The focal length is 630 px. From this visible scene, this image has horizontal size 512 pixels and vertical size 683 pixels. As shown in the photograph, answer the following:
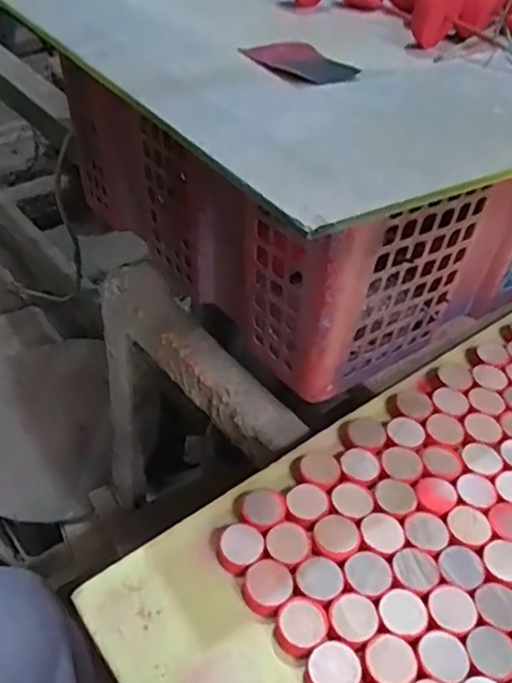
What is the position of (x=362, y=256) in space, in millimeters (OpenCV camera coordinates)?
(53, -42, 315)

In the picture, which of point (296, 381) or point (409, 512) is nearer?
point (409, 512)

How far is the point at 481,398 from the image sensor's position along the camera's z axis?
384mm

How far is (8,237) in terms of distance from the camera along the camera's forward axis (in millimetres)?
1396

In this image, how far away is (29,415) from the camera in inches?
40.55

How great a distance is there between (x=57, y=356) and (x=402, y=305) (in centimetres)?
81.1

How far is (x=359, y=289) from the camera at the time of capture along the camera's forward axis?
0.332m

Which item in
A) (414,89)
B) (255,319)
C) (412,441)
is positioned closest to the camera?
(414,89)

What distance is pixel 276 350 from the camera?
0.388 meters

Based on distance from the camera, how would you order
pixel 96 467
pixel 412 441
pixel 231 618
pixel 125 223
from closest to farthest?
pixel 231 618, pixel 412 441, pixel 125 223, pixel 96 467

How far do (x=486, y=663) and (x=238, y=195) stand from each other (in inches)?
10.10

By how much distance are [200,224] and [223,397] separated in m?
0.113

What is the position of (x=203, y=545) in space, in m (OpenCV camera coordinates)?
(-0.026, 0.101, 0.314)

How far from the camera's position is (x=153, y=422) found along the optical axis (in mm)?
984

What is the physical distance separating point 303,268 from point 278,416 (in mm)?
113

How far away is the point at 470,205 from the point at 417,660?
227mm

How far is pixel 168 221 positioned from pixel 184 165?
0.196 ft

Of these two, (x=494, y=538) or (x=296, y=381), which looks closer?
(x=494, y=538)

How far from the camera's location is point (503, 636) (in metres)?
0.279

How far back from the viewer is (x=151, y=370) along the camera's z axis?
95.5cm

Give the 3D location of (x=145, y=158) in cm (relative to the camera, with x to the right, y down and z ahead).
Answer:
(-7.6, -12.6, 43.7)

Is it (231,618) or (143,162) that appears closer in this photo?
(231,618)

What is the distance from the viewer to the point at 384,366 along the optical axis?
406 millimetres
